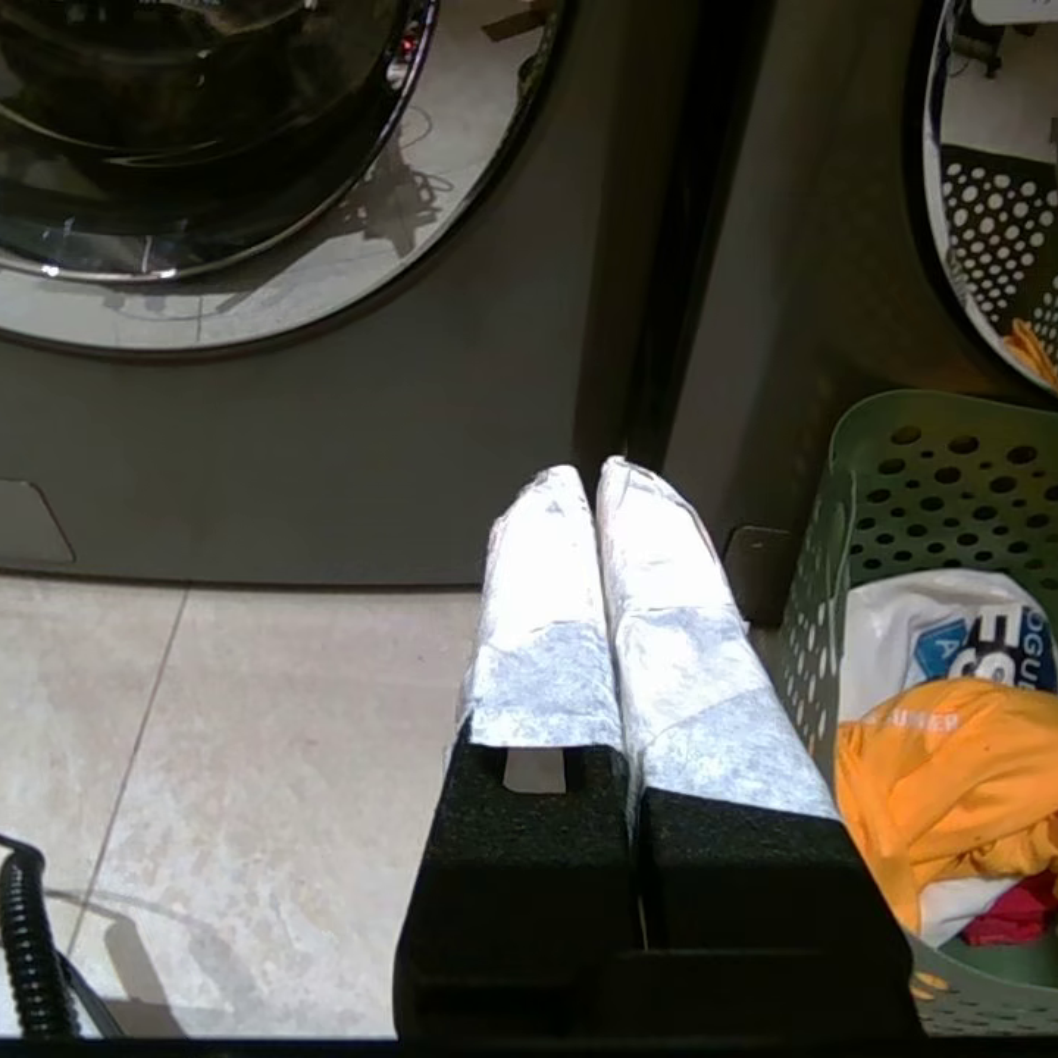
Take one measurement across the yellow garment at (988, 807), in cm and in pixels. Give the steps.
Real span ≈ 13.1 cm
Endpoints: (975, 679), (996, 877)
Span in pixels = √((996 − 975)² + (877 − 679)²) = 199 px
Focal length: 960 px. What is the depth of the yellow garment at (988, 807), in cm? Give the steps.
Depth = focal length × real span ÷ span in pixels = 960 × 13.1 ÷ 199 = 63.2 cm
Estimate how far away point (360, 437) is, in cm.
72.0
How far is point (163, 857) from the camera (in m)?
0.725
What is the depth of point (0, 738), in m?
0.778
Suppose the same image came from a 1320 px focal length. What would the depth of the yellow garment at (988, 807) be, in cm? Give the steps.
Depth = focal length × real span ÷ span in pixels = 1320 × 13.1 ÷ 199 = 86.9 cm
